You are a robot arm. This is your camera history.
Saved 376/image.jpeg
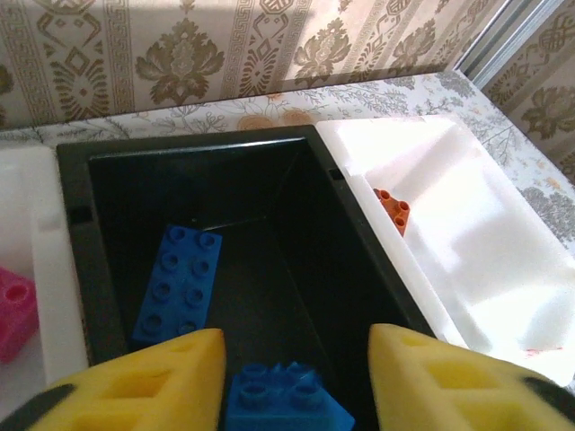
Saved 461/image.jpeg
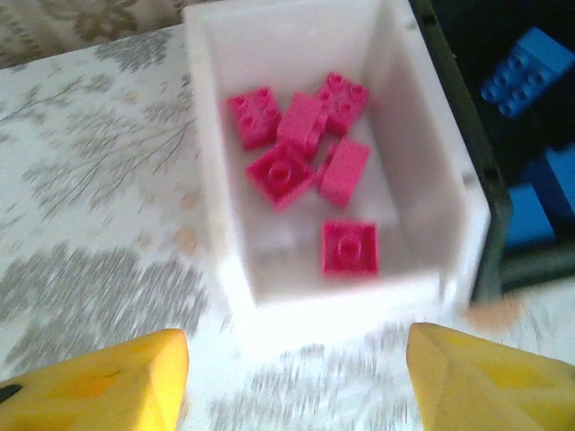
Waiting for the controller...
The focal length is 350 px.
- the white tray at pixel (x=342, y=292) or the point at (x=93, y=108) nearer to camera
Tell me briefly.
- The white tray at pixel (x=342, y=292) is closest.
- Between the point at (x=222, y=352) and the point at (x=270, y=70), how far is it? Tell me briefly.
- Best guess: 178 mm.
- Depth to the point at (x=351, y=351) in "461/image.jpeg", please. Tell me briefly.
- I'd say 208 mm.
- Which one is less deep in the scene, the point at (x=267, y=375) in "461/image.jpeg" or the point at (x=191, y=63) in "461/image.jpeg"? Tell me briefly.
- The point at (x=191, y=63) in "461/image.jpeg" is nearer the lens.
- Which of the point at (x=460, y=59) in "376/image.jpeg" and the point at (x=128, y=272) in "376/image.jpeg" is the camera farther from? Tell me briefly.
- That would be the point at (x=460, y=59) in "376/image.jpeg".
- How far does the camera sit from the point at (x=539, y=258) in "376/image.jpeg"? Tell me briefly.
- Around 207 mm.
